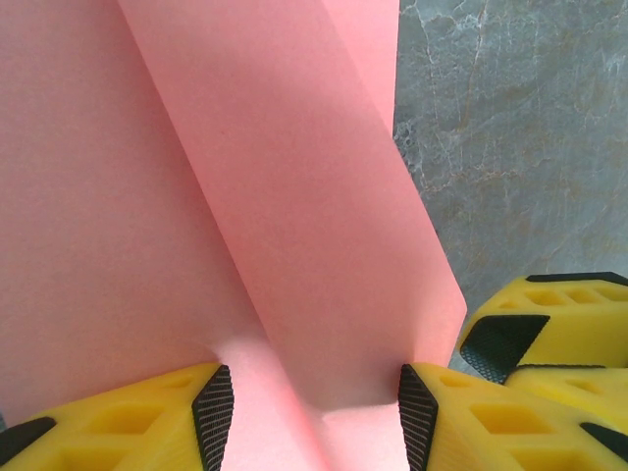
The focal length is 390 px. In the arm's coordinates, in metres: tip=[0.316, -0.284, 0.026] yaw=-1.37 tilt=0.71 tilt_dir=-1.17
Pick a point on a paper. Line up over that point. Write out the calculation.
Paper: pixel (294, 196)
Spot straight below the gripper: (299, 367)
Gap right in the image ≈ 0.002 m
Gap up in the image ≈ 0.044 m
Image right, in the arm's axes = (cos(yaw), sin(yaw)) = (cos(-1.37), sin(-1.37)) = (0.199, -0.980)
Image up, in the arm's axes = (-sin(yaw), cos(yaw)) = (0.980, 0.199)
Move = gap right × image right + gap up × image up = 0.002 × (0.199, -0.980) + 0.044 × (0.980, 0.199) = (0.044, 0.007) m
Target = tip + move = (0.316, -0.284) + (0.044, 0.007) = (0.360, -0.277) m
Length of the move = √(0.044² + 0.007²) = 0.045 m
Lined up already (within 0.02 m)? 0.045 ≥ 0.02, so no
